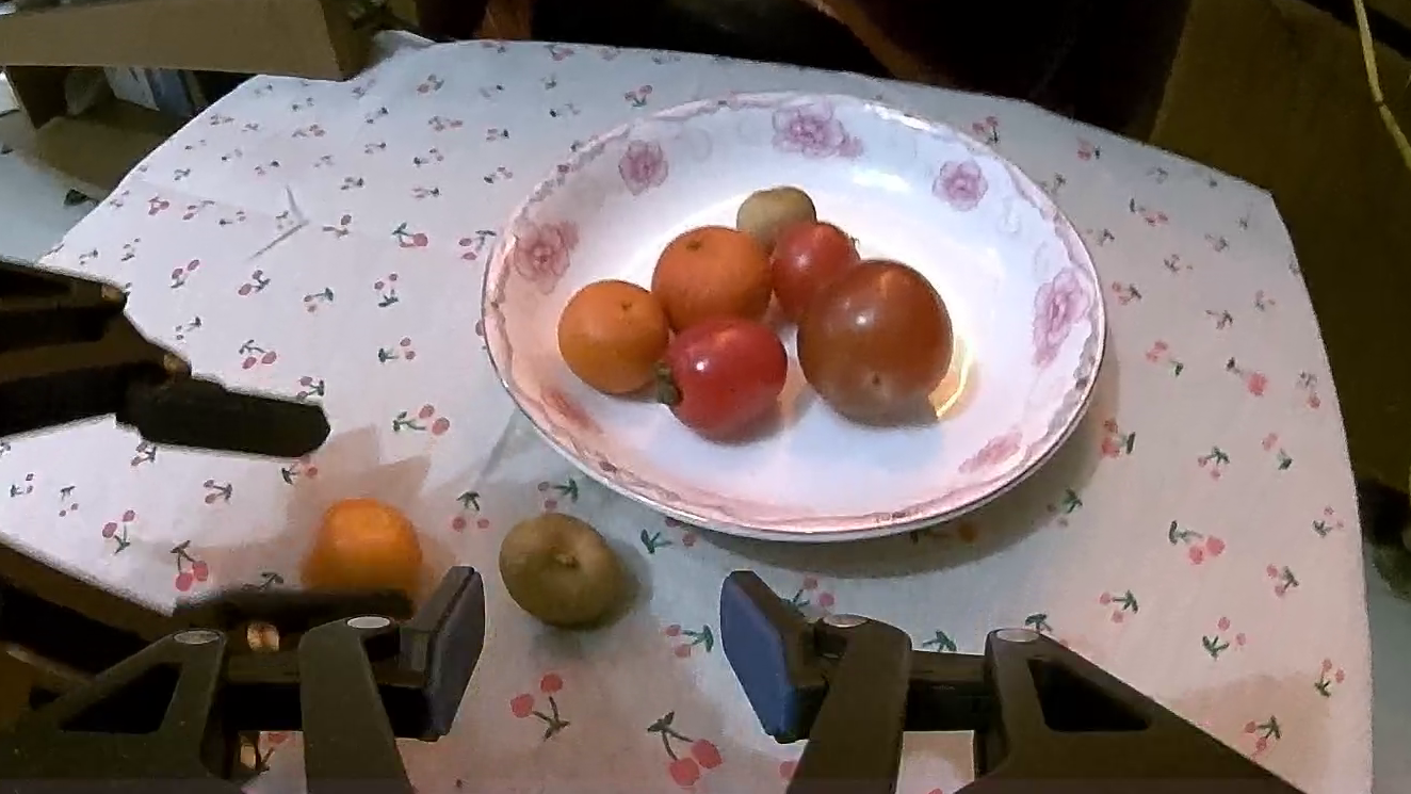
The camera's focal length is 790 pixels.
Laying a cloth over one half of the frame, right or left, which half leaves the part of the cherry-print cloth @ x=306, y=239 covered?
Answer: Left
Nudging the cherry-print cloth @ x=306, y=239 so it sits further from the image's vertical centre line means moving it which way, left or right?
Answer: Left
